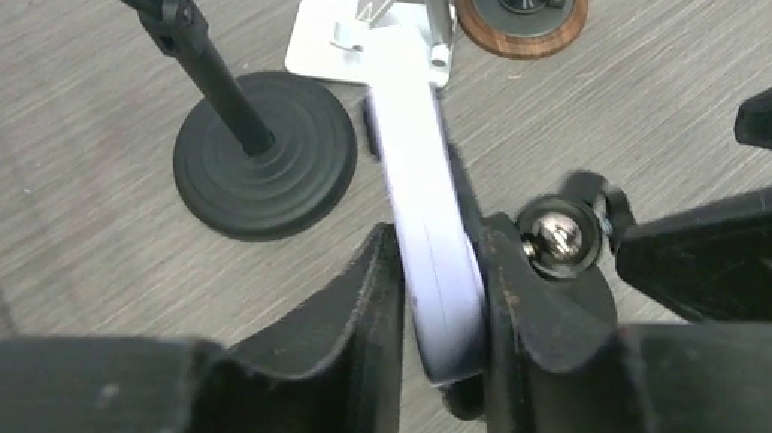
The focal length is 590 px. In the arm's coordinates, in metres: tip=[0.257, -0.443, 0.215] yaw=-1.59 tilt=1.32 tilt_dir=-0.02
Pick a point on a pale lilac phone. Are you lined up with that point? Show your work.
Pale lilac phone: at (432, 247)
Where the gripper would land if lowered vertically: (442, 245)
Gap right in the image ≈ -0.002 m
Gap up in the image ≈ -0.016 m
Image right, in the arm's axes = (cos(yaw), sin(yaw)) = (cos(-1.59), sin(-1.59)) = (-0.019, -1.000)
Image up, in the arm's axes = (-sin(yaw), cos(yaw)) = (1.000, -0.019)
Move = gap right × image right + gap up × image up = -0.002 × (-0.019, -1.000) + (-0.016) × (1.000, -0.019) = (-0.016, 0.002) m
New position = tip + move = (0.257, -0.443) + (-0.016, 0.002) = (0.241, -0.441) m
Length of the move = √((-0.016)² + 0.002²) = 0.016 m
Lined up (within 0.02 m)? 0.016 < 0.02, so yes
